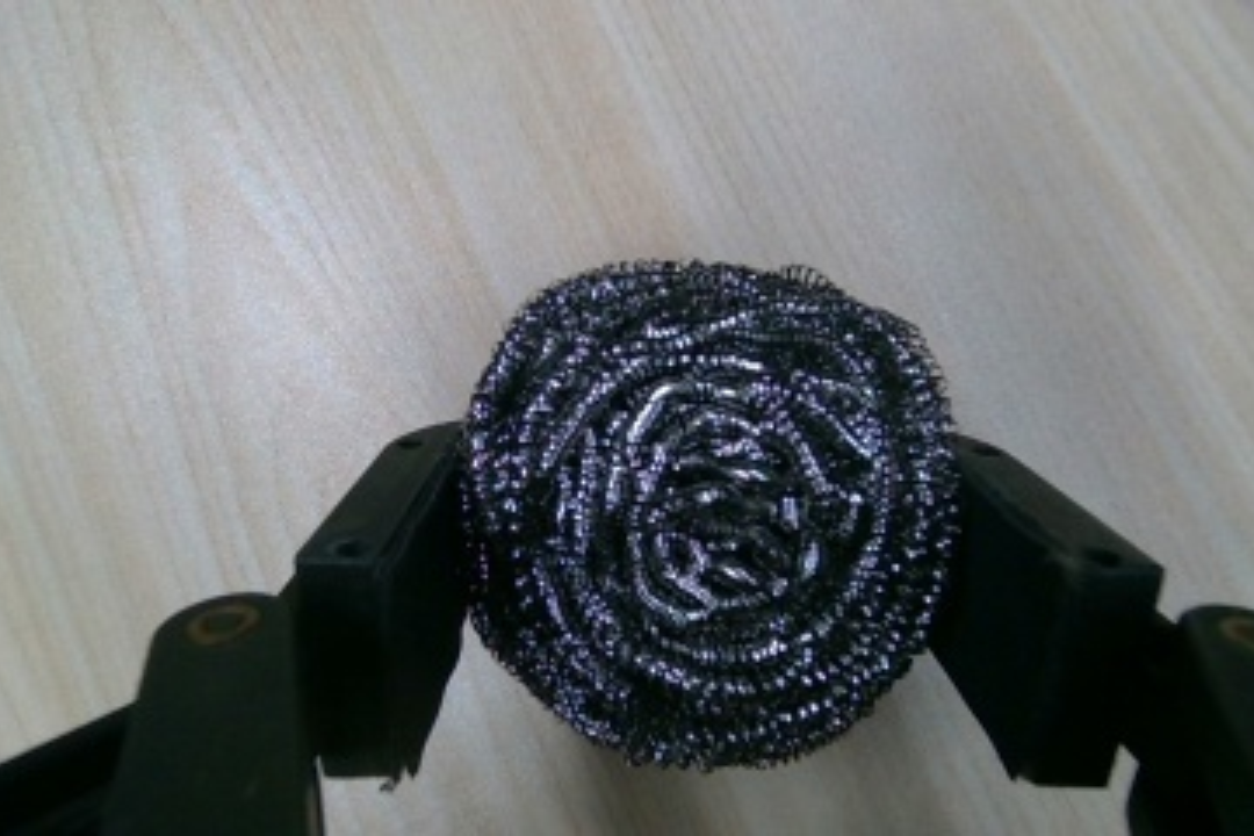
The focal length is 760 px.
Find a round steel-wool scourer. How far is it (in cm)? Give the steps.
Location: (712, 465)
Opposite edges: (710, 266), (710, 764)
Apparent size = 764 - 266 = 498 px
Physical size: about 5.0 cm
Distance from the camera = focal length * physical size / apparent size = 760 * 5.0 / 498 = 7.6 cm
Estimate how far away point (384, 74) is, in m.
0.121
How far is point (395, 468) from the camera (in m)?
0.083
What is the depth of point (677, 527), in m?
0.074
